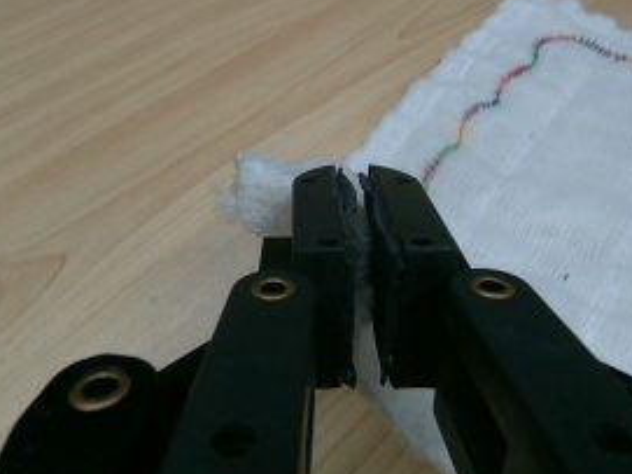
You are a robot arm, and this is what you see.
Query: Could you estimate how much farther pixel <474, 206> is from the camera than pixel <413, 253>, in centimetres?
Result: I'd say 10.1 cm.
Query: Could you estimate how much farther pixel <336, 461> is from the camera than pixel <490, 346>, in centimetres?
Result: I'd say 7.2 cm.
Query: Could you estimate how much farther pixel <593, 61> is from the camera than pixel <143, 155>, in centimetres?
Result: I'd say 4.1 cm.
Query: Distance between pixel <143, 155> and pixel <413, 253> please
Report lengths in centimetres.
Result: I'd say 13.9 cm.
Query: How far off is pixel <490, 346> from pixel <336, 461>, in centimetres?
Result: Somewhere around 8.7 cm.
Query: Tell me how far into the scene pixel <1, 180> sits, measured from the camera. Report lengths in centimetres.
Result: It's about 18.0 cm away.
